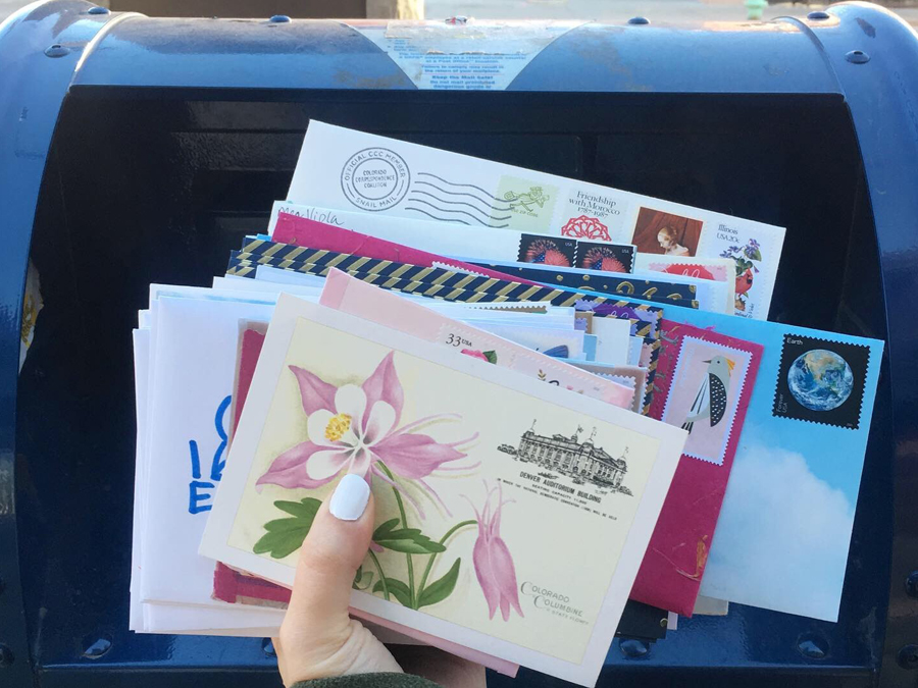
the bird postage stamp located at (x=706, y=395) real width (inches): 0.9
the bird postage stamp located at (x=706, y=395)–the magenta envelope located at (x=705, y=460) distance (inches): 0.9
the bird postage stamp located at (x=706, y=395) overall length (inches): 1.6
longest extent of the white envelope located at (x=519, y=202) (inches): 7.1
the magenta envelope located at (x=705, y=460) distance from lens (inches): 14.8
